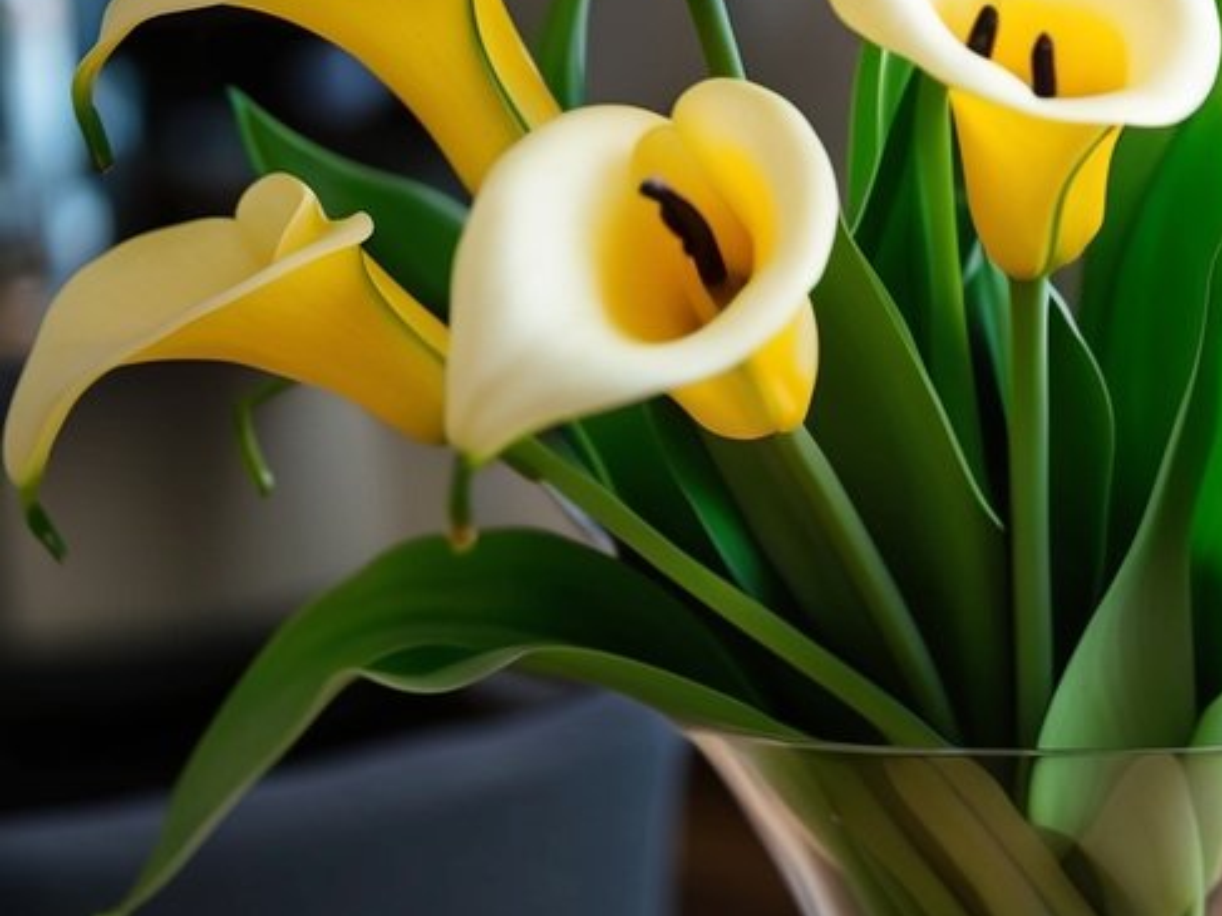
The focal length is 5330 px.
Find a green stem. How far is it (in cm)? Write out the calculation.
Location: (1032, 508)
Endpoints: (1027, 277), (1032, 741)
Apparent size = sqrt((1032 - 1027)^2 + (741 - 277)^2) = 464 px
Physical size ≈ 10.1 cm
Distance from the camera = focal length * physical size / apparent size = 5330 * 10.1 / 464 = 116.0 cm
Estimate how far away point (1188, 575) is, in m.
1.174
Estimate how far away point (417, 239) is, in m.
1.241
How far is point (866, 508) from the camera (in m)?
1.191
